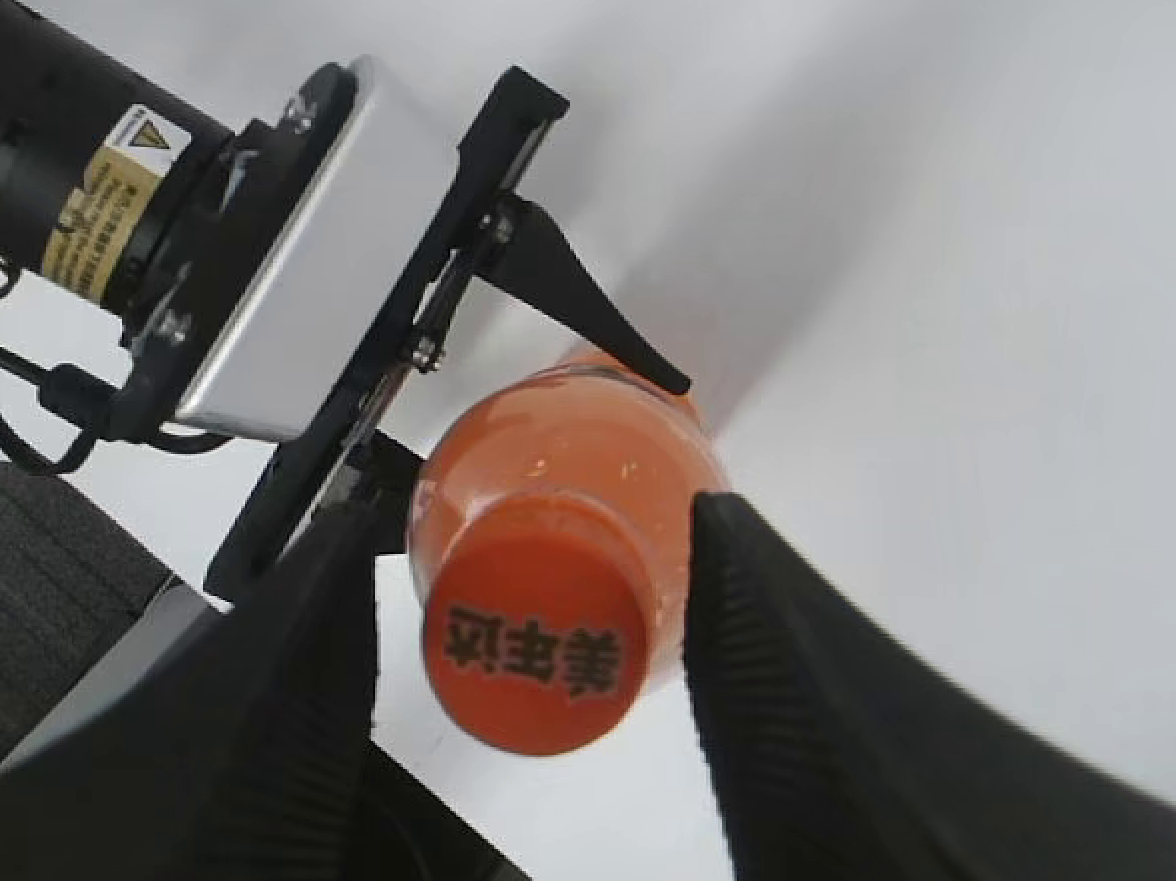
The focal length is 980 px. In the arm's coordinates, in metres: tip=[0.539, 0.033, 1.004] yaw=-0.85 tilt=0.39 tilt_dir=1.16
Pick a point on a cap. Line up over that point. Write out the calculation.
Cap: at (537, 656)
Going straight down, the gripper lands at: (533, 572)
Offset right in the picture ≈ 0.001 m
Offset up in the picture ≈ -0.009 m
Picture right, in the arm's axes = (cos(yaw), sin(yaw)) = (cos(-0.85), sin(-0.85)) = (0.660, -0.751)
Picture up, in the arm's axes = (-sin(yaw), cos(yaw)) = (0.751, 0.660)
Move = offset right * picture right + offset up * picture up = 0.001 * (0.660, -0.751) + (-0.009) * (0.751, 0.660) = (-0.006, -0.007) m
Goal = tip + move = (0.539, 0.033) + (-0.006, -0.007) = (0.533, 0.026) m
Length of the move = sqrt((-0.006)^2 + (-0.007)^2) = 0.009 m
Lined up already (within 0.02 m)? 0.009 < 0.02, so yes
